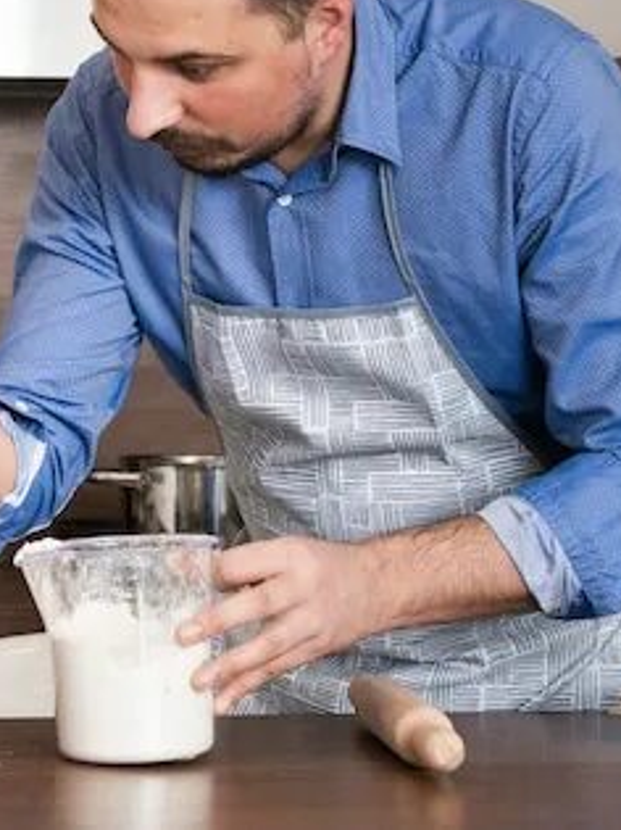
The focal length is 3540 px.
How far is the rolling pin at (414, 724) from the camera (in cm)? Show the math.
Endpoints: (351, 681), (462, 765)
Real span ≈ 9.2 cm
Span in pixels = √((462 - 351)² + (765 - 681)²) = 139 px
Depth = focal length · real span / span in pixels = 3540 · 9.2 / 139 = 234.3 cm
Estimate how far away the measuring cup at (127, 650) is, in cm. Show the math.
Endpoints: (114, 535), (114, 765)
Real span ≈ 15.2 cm
Span in pixels = 765 - 535 = 230 px
Depth = focal length · real span / span in pixels = 3540 · 15.2 / 230 = 233.9 cm
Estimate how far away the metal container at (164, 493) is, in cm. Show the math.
Endpoints: (88, 481), (227, 481)
Real span ≈ 15.8 cm
Span in pixels = 227 - 88 = 139 px
Depth = focal length · real span / span in pixels = 3540 · 15.8 / 139 = 402.4 cm
